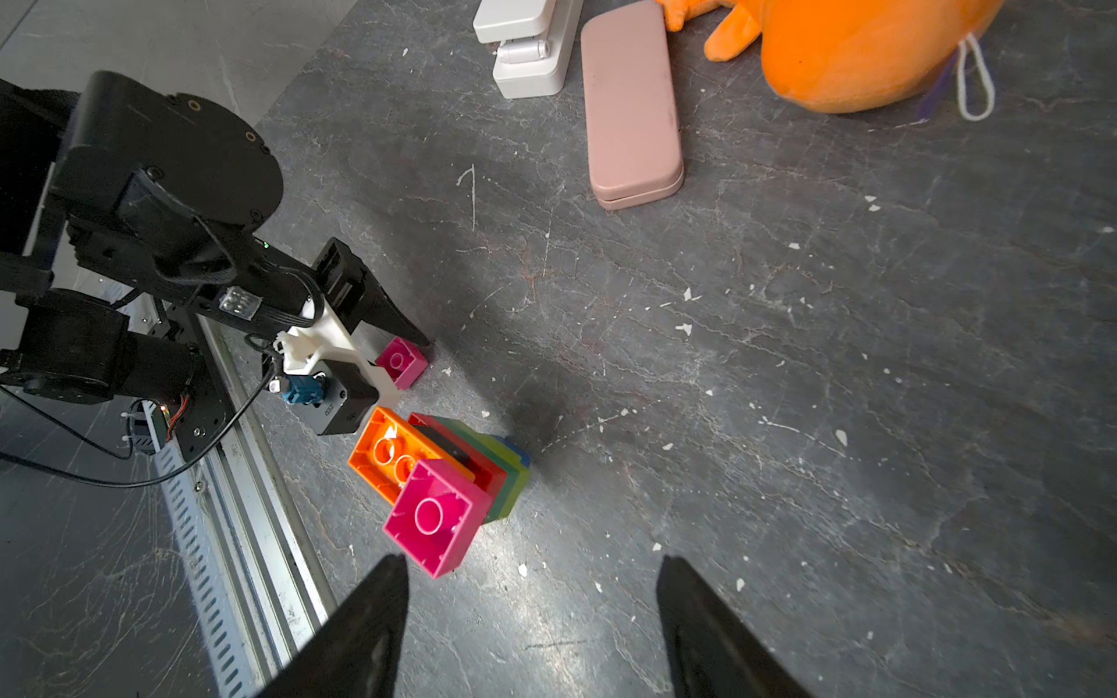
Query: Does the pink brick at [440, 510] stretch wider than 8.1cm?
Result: no
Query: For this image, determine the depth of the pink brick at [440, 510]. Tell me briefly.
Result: It's about 16.0cm away.
